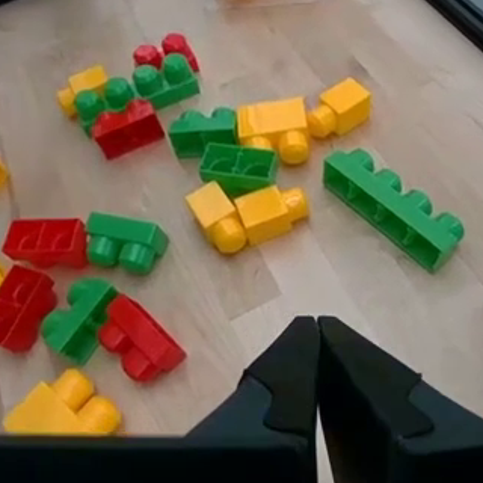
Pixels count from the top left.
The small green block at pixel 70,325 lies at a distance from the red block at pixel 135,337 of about 5.3 cm.
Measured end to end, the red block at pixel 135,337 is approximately 6.4 cm.
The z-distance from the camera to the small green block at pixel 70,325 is 36.8 cm.
